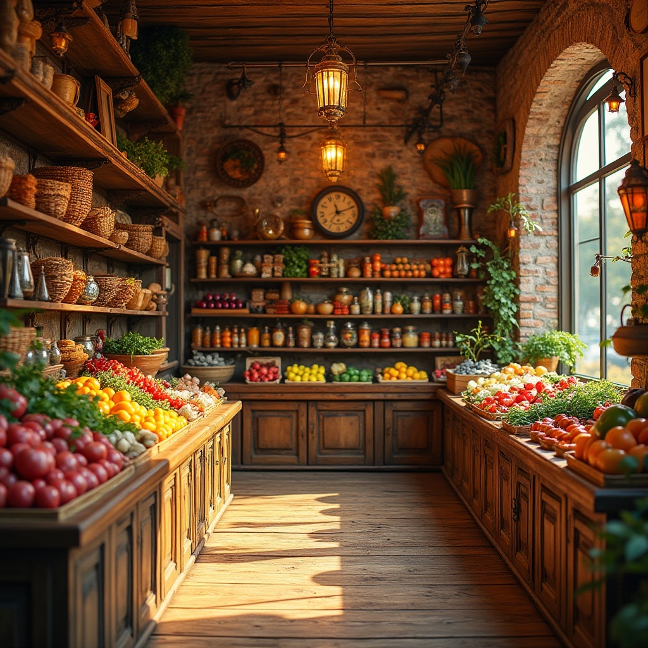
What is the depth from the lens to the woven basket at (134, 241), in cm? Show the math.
Opposite edges: (116, 227), (152, 227)
Real size across the view: about 29.4 cm
Size in the image = 152 - 116 = 36 px
Focal length: about 630 px
Distance from the camera = focal length * real size / size in the image = 630 * 29.4 / 36 = 514.5 cm
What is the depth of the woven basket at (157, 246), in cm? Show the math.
Opposite edges: (162, 236), (155, 258)
Real size across the view: about 20.0 cm
Size in the image = sqrt((162 - 155)^2 + (258 - 236)^2) = 23 px
Distance from the camera = focal length * real size / size in the image = 630 * 20.0 / 23 = 547.8 cm
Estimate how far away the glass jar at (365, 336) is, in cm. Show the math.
Opposite edges: (365, 321), (363, 347)
Real size across the view: about 28.3 cm
Size in the image = sqrt((365 - 363)^2 + (347 - 321)^2) = 26 px
Distance from the camera = focal length * real size / size in the image = 630 * 28.3 / 26 = 685.7 cm
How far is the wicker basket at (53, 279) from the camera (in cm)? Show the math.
Opposite edges: (52, 256), (52, 302)
Real size across the view: about 25.3 cm
Size in the image = 302 - 256 = 46 px
Distance from the camera = focal length * real size / size in the image = 630 * 25.3 / 46 = 346.5 cm
